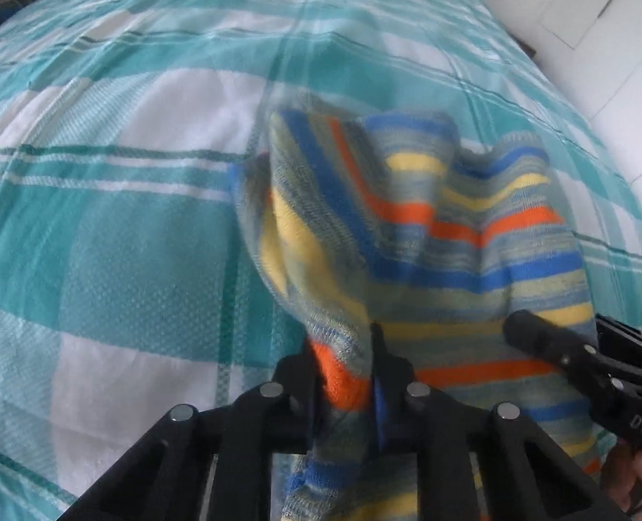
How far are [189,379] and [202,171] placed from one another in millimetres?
88

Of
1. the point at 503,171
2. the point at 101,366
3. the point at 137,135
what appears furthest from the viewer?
the point at 503,171

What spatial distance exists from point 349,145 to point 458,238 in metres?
0.07

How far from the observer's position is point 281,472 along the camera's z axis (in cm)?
8.4

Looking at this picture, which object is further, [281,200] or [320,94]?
[320,94]

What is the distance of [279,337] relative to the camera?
106mm

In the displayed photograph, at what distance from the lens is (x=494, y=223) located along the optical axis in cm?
14.0

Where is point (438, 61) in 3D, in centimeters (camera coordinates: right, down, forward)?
(11.8, -20.6, 23.7)

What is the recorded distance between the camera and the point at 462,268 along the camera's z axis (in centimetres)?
13.1

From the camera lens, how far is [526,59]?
0.51 m

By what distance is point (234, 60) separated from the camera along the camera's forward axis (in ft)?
0.54

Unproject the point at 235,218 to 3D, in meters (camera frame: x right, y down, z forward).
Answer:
(-0.036, -0.017, 0.119)

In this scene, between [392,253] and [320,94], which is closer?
[392,253]

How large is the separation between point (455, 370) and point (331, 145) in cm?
10.9

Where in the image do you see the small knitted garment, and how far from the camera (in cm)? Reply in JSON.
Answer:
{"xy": [441, 237], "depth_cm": 13.3}

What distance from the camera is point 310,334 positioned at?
9.3cm

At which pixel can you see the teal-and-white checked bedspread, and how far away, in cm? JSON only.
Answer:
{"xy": [130, 237], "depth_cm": 10.4}

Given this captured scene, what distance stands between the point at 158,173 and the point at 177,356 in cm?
8.1

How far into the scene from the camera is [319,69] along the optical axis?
177 millimetres
